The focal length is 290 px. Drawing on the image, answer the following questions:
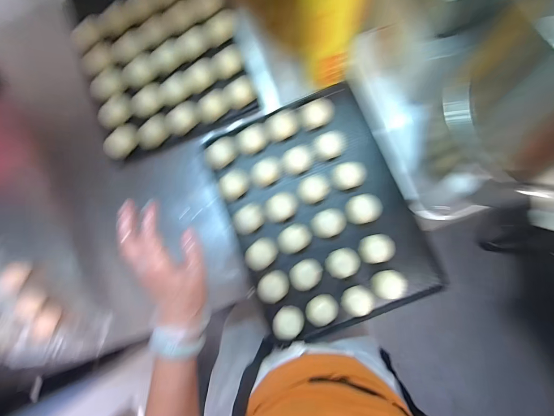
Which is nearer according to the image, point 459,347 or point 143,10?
point 143,10

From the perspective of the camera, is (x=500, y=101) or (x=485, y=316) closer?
(x=500, y=101)

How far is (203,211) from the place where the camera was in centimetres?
58.9

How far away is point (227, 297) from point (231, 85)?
1.409 feet

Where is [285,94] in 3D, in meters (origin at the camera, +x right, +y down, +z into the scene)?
(0.022, -0.280, 0.709)

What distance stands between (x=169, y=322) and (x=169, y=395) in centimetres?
7.7

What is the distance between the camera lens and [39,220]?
86.5 cm

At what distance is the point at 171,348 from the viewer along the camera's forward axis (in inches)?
12.94

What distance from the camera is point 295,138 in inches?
23.22

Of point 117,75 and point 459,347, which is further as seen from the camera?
point 459,347

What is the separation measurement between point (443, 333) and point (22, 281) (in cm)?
169.4

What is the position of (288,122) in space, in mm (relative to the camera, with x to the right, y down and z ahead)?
(23, -170, 570)

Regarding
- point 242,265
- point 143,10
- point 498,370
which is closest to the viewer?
point 242,265

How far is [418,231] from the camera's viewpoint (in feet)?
1.806

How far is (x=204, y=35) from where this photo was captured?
1.996ft

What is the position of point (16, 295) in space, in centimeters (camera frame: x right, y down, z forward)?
(-54.2, 18.1, 59.8)

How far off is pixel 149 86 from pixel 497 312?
1.637 metres

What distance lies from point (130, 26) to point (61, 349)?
0.704 metres

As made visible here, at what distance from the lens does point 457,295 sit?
4.714 ft

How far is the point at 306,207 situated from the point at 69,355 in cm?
57.1

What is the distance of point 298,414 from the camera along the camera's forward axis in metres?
0.259

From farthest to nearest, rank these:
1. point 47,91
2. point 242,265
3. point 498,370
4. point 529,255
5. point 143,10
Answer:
point 498,370, point 529,255, point 47,91, point 143,10, point 242,265

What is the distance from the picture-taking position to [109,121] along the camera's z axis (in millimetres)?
601
